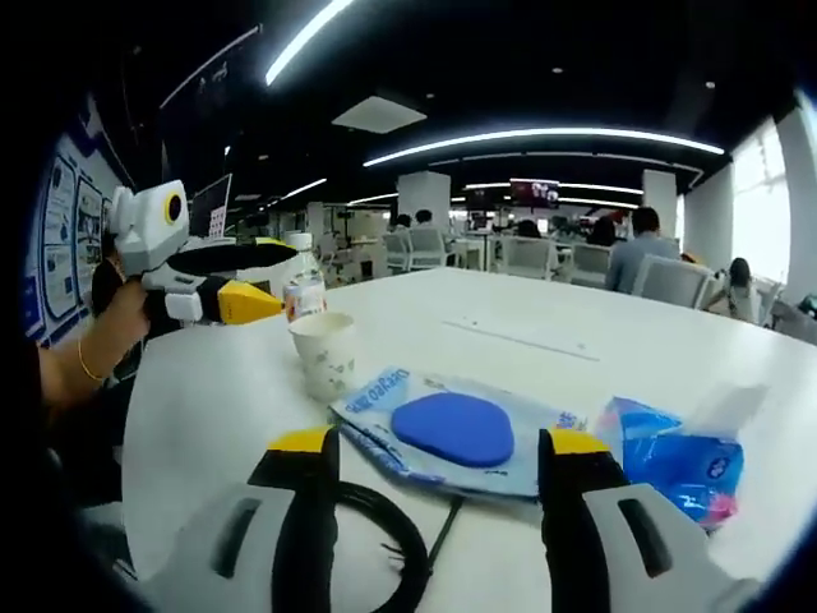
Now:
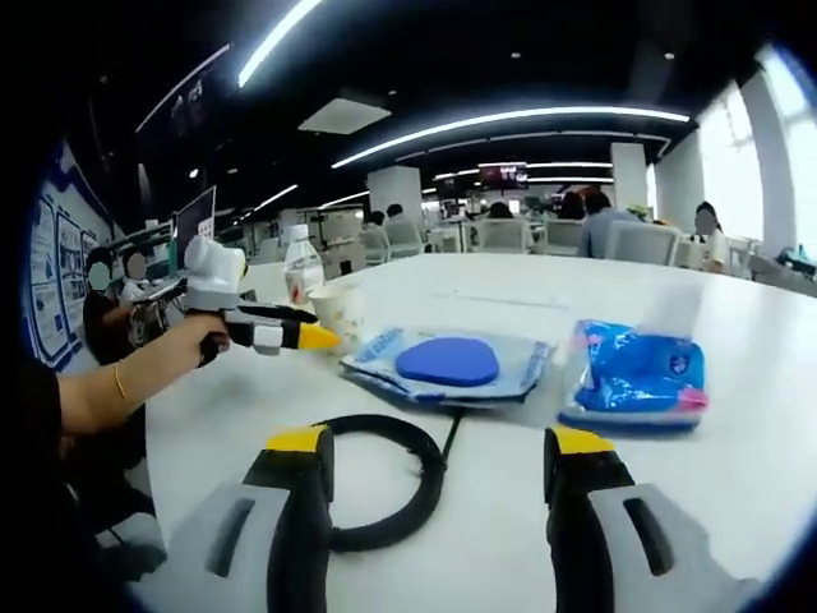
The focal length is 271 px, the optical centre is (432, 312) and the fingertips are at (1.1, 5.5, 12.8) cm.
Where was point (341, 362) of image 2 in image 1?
[330, 407]
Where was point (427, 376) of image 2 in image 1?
[427, 445]
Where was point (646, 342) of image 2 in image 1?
[688, 443]
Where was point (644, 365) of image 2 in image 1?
[680, 470]
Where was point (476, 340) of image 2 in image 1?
[491, 403]
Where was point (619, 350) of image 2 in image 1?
[658, 450]
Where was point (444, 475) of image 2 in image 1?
[428, 582]
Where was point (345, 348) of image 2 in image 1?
[330, 395]
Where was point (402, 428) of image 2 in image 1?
[389, 511]
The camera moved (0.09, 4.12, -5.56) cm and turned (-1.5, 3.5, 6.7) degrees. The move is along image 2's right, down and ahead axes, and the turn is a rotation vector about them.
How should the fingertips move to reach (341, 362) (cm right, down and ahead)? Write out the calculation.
Match in image 1: (330, 407)
Lens distortion: too large to triangulate
Depth ≈ 29.1 cm
Right of the camera ≈ -10.3 cm
Down from the camera ≈ 5.6 cm
From the fingertips = (right, down, depth) - fingertips = (-10.3, 5.6, 29.1) - (1.1, 5.5, 12.8) = (-11.4, 0.1, 16.3) cm
Between the fingers? no
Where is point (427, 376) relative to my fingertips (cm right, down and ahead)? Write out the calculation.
Match in image 1: (427, 445)
Lens distortion: too large to triangulate
Depth ≈ 25.7 cm
Right of the camera = (x - centre x) * depth / focal length = (427 - 432) * 25.7 / 271 = -0.5 cm
Down from the camera = (y - centre y) * depth / focal length = (376 - 312) * 25.7 / 271 = 6.1 cm
From the fingertips = (right, down, depth) - fingertips = (-0.5, 6.1, 25.7) - (1.1, 5.5, 12.8) = (-1.6, 0.6, 12.9) cm
Between the fingers? no
